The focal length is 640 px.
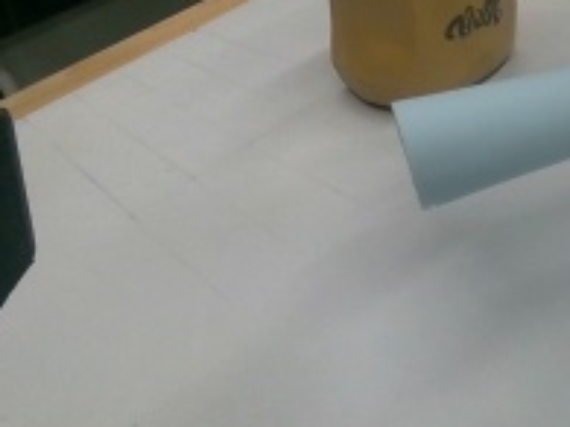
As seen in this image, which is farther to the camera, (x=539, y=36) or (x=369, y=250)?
(x=539, y=36)

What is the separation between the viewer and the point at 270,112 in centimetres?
30.1

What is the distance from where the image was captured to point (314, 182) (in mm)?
249

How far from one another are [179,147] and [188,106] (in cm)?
4.0

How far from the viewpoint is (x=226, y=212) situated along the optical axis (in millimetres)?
248

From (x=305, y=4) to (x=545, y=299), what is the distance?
279 millimetres

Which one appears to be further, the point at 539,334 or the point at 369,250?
the point at 369,250

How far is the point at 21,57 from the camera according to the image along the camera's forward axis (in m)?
1.582

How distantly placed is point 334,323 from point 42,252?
0.131m

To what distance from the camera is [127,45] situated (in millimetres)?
479

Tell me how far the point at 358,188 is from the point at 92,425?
0.120 metres

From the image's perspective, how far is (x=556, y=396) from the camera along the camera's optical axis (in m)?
0.155

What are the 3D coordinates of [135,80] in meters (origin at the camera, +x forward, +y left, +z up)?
(0.373, 0.087, 0.079)

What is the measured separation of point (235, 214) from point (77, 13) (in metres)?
1.571

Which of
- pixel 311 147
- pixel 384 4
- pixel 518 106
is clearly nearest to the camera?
pixel 518 106

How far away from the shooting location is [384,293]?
7.68 inches

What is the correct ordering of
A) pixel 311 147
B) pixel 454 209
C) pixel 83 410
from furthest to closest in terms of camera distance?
1. pixel 311 147
2. pixel 454 209
3. pixel 83 410

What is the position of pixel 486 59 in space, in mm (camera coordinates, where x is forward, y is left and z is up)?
(262, -85, 65)

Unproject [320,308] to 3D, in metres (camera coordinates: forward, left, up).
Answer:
(0.197, -0.011, -0.029)

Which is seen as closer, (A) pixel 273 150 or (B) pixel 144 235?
(B) pixel 144 235

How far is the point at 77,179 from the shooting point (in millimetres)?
298

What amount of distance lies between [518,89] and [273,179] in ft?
0.392

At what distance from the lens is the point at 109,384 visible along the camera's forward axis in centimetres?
19.6
